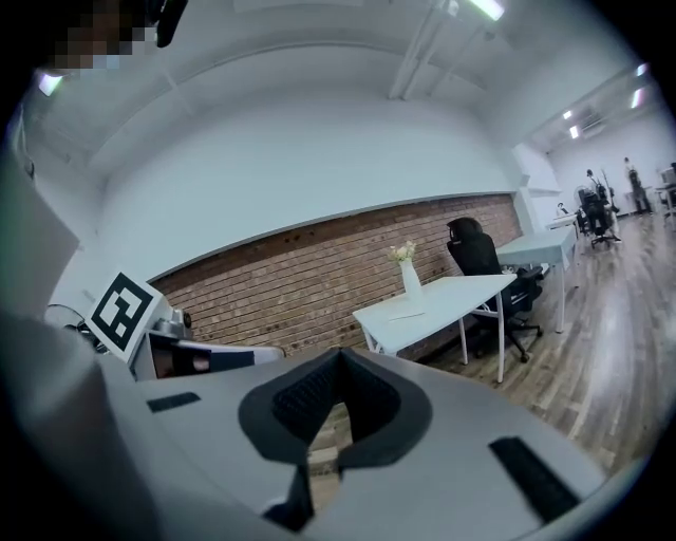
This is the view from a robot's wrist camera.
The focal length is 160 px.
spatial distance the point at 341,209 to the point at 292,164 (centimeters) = 53.9
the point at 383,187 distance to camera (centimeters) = 117.2
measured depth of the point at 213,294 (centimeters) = 106.6
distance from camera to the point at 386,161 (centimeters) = 119.8
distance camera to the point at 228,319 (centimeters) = 106.7
